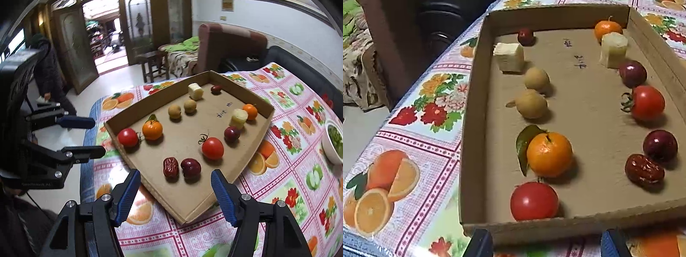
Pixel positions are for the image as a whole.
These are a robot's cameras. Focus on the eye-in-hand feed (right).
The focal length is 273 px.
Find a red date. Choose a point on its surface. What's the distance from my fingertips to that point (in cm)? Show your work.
Where the fingertips would meet: pixel (545, 236), depth ≈ 13.1 cm
Red date: pixel (644, 170), depth ≈ 19.1 cm
Forward = object depth − fingertip depth = 19.1 − 13.1 = 6.0 cm
Right of the fingertips ≈ 7.2 cm
Down from the fingertips ≈ -3.1 cm
Distance = √(forward² + right² + down²) = √(6.0² + 7.2² + (-3.1)²) = 9.9 cm
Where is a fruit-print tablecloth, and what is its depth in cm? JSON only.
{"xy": [405, 180], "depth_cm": 22.2}
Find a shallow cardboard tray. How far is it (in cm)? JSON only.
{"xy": [675, 57], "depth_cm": 25.1}
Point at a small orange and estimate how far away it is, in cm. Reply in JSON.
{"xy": [607, 29], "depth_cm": 29.7}
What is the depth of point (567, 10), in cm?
32.8
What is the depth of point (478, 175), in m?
0.206
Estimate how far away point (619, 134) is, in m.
0.232
